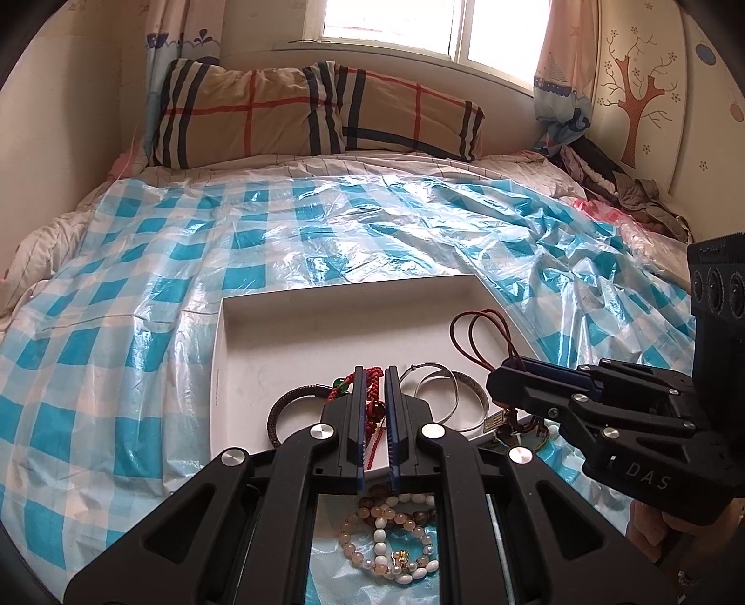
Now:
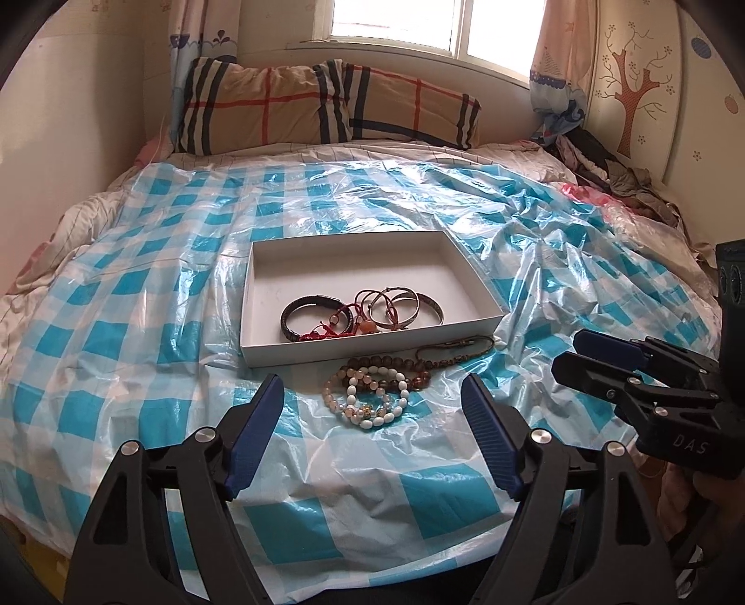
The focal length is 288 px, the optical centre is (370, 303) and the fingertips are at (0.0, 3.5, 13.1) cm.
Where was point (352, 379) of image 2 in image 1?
[379, 521]
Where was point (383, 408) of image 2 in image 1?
[424, 556]
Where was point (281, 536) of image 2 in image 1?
out of view
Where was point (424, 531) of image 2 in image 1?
out of view
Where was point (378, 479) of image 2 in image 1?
out of view
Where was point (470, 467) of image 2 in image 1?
out of view
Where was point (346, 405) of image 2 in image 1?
[375, 558]
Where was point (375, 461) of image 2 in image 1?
out of view
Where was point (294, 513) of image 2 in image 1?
out of view
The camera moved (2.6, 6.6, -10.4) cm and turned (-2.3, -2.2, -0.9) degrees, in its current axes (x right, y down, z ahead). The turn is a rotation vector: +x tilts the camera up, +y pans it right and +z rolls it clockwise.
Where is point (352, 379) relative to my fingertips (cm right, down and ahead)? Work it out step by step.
Same point in image 1: (379, 521)
Lens distortion: too large to triangulate
Depth by eye ≈ 25.8 cm
Right of the camera ≈ -1.7 cm
Down from the camera ≈ 7.0 cm
Offset = (right, down, depth) − fingertips = (-1.7, 7.0, 25.8) − (0.0, 3.5, 13.1) = (-1.7, 3.5, 12.7) cm
Would closing now pinch that exact spot? no
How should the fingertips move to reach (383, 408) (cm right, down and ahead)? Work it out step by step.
Same point in image 1: (424, 556)
Lens distortion: too large to triangulate
Depth by eye ≈ 23.7 cm
Right of the camera ≈ 1.1 cm
Down from the camera ≈ 9.1 cm
Offset = (right, down, depth) − fingertips = (1.1, 9.1, 23.7) − (0.0, 3.5, 13.1) = (1.1, 5.6, 10.6) cm
Would closing now pinch that exact spot? no
